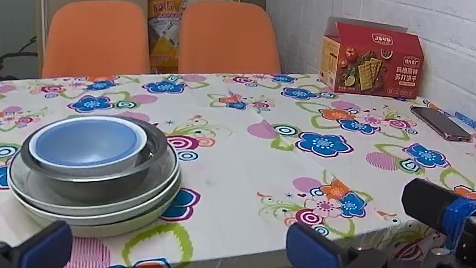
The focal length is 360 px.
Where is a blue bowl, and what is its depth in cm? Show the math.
Position in the image: (96, 144)
Endpoints: (30, 152), (146, 140)
Apparent size = sqrt((146 - 30)**2 + (152 - 140)**2) = 117 px
True size ~ 11.4 cm
Depth = focal length * true size / apparent size = 360 * 11.4 / 117 = 35.1 cm
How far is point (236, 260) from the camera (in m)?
0.306
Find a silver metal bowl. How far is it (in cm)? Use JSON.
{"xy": [107, 188], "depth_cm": 29.9}
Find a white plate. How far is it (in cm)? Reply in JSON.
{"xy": [26, 184], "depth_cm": 31.5}
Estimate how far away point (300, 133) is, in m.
0.547
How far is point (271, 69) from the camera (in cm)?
129.6
